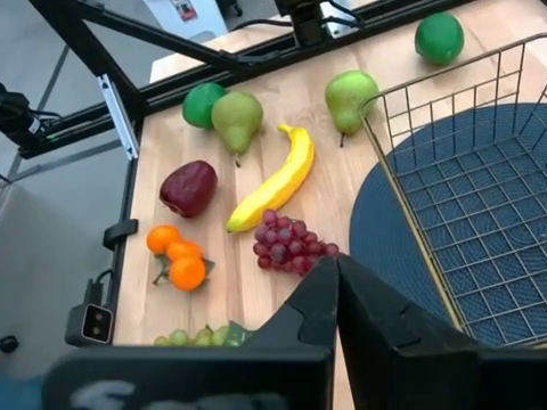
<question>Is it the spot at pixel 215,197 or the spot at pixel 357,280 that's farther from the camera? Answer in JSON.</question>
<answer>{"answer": "spot at pixel 215,197"}</answer>
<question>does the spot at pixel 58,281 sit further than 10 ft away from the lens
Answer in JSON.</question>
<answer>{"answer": false}</answer>
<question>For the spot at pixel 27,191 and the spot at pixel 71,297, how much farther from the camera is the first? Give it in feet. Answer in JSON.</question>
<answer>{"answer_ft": 1.9}</answer>
